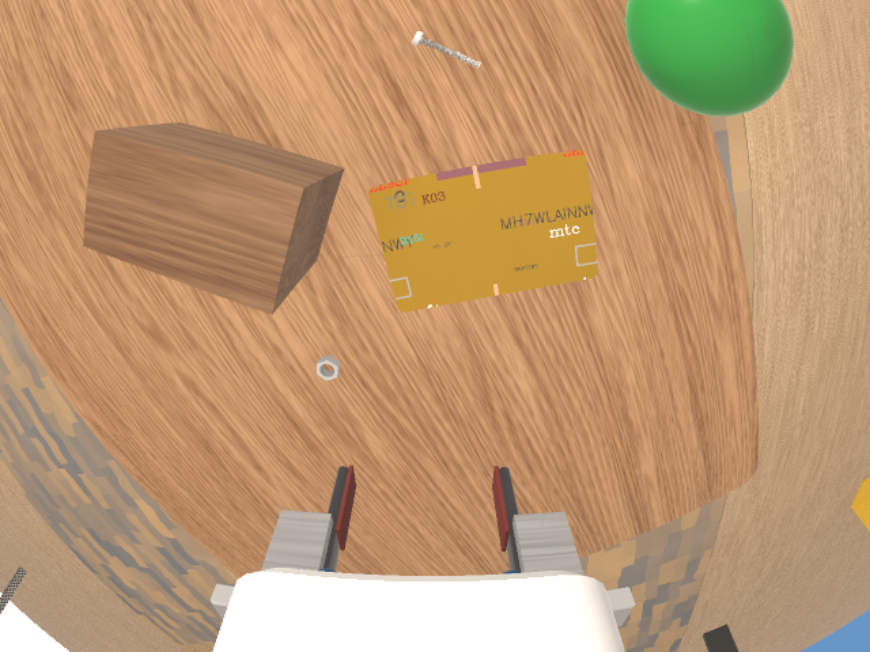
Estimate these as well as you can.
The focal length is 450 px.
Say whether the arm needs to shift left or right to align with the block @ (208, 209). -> Left, judging by the image.
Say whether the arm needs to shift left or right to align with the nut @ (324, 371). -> Left, judging by the image.
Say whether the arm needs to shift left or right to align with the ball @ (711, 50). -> Right, judging by the image.
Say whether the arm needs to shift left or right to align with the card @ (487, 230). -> Right, judging by the image.
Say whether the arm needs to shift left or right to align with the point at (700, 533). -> Right, judging by the image.
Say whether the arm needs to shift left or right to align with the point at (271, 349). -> Left, judging by the image.
